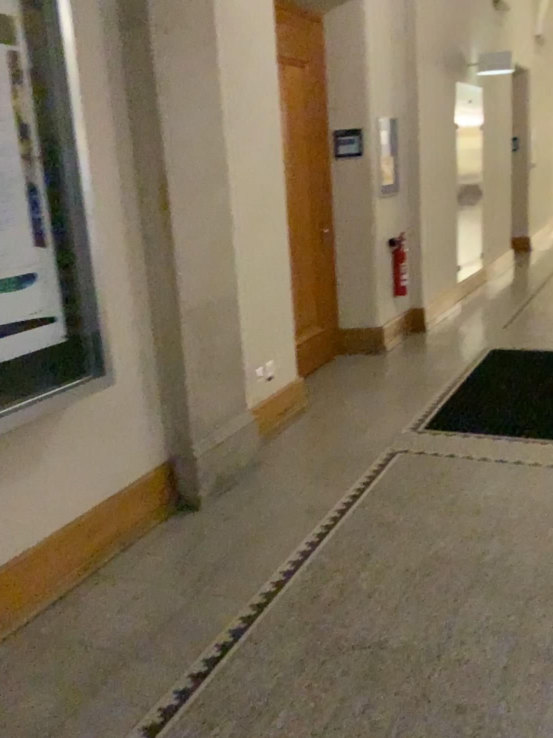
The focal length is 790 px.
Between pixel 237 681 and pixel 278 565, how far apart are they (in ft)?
2.29

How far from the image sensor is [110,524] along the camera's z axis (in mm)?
3227

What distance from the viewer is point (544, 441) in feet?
13.7

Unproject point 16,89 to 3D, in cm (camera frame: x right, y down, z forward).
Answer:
(-84, -90, 256)

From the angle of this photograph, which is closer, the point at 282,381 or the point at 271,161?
the point at 271,161

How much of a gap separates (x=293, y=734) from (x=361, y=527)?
4.10 feet

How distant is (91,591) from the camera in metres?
2.95

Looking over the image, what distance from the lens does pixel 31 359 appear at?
8.89 ft

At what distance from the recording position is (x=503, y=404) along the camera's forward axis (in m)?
4.86

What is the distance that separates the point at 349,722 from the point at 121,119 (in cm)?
237

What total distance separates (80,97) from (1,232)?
58cm

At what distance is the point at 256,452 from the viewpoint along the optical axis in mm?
4272

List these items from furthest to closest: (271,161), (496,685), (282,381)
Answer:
(282,381) → (271,161) → (496,685)

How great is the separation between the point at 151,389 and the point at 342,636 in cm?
143

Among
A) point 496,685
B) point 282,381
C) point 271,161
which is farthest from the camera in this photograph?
point 282,381

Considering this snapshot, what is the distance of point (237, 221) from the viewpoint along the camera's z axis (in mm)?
4134

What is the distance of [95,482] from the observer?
10.4 feet

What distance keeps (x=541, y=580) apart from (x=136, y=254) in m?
2.03

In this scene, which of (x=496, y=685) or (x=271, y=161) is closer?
(x=496, y=685)

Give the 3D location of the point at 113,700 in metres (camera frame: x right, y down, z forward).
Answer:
(-0.47, 0.95, 2.32)

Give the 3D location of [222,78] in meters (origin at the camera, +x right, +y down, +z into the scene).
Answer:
(-0.27, -1.45, 3.91)

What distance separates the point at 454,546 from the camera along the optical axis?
10.1 ft
